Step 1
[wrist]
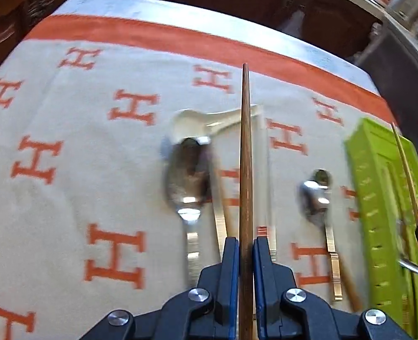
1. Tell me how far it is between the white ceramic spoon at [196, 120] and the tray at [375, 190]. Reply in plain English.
Straight-line distance, the white ceramic spoon at [196, 120] to the tray at [375, 190]: 0.209 m.
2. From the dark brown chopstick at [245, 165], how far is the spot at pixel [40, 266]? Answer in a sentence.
In the real scene, the dark brown chopstick at [245, 165] and the spot at pixel [40, 266] are separated by 0.170 m, point to point.
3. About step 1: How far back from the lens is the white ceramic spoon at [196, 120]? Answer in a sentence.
Measured from the camera, the white ceramic spoon at [196, 120] is 0.253 m away.
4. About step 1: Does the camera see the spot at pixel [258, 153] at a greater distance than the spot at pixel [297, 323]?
Yes.
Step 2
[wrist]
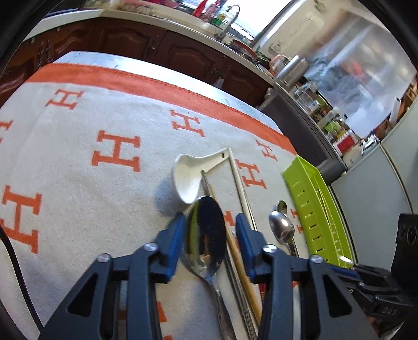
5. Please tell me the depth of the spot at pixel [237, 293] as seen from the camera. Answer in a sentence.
The spot at pixel [237, 293] appears at a camera distance of 0.122 m.
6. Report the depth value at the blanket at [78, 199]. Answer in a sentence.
The blanket at [78, 199] lies at roughly 0.101 m from the camera.
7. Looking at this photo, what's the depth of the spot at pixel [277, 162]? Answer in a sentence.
The camera sees the spot at pixel [277, 162] at a depth of 0.330 m.
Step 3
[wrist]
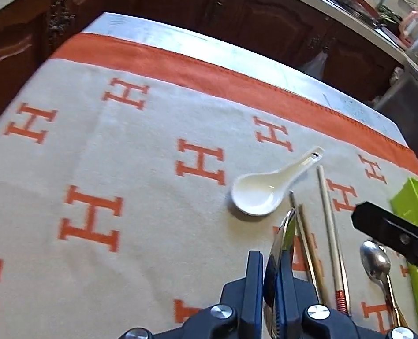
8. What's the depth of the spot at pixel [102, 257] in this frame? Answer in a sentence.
The distance from the camera to the spot at pixel [102, 257] is 0.178 m.
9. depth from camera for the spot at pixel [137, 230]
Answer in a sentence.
Seen from the camera, the spot at pixel [137, 230] lies at a depth of 0.200 m.
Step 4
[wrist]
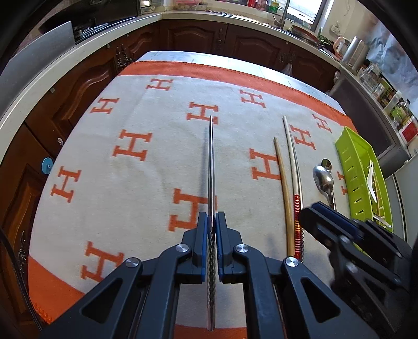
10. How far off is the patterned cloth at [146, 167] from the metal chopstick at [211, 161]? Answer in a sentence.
The vector from the metal chopstick at [211, 161] to the patterned cloth at [146, 167] has a length of 0.076 m.
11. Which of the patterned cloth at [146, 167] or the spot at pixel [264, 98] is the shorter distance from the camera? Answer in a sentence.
Comparing the patterned cloth at [146, 167] and the spot at pixel [264, 98], the smaller distance from the camera belongs to the patterned cloth at [146, 167].
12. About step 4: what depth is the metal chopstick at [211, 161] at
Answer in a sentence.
From the look of it, the metal chopstick at [211, 161] is 0.186 m from the camera.
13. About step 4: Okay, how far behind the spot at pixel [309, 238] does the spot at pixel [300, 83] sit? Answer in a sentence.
The distance from the camera to the spot at pixel [300, 83] exceeds that to the spot at pixel [309, 238] by 0.220 m.
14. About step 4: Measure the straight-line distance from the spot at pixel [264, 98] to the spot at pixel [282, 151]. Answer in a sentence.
From the spot at pixel [264, 98] to the spot at pixel [282, 151] it is 0.131 m.
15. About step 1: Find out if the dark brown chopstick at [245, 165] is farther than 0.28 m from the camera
No.
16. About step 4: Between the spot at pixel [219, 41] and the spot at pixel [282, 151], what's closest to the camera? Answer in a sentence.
Between the spot at pixel [219, 41] and the spot at pixel [282, 151], the one closer to the camera is the spot at pixel [282, 151].
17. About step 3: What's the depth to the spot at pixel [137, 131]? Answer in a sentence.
From the lens, the spot at pixel [137, 131] is about 0.260 m away.
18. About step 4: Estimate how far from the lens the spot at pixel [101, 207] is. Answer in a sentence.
Along the camera's viewing axis, the spot at pixel [101, 207] is 0.145 m out.
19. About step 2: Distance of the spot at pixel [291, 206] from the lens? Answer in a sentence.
The spot at pixel [291, 206] appears at a camera distance of 0.257 m.
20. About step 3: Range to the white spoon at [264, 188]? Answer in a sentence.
The white spoon at [264, 188] has a depth from the camera of 0.266 m.
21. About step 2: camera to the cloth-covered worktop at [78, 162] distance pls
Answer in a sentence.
The distance from the camera to the cloth-covered worktop at [78, 162] is 0.115 m.
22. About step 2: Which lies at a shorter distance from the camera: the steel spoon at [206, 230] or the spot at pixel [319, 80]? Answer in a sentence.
Of the two, the steel spoon at [206, 230] and the spot at pixel [319, 80], the one nearest the camera is the steel spoon at [206, 230].
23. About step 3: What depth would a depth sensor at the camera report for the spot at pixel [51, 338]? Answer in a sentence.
The image puts the spot at pixel [51, 338] at a depth of 0.131 m.
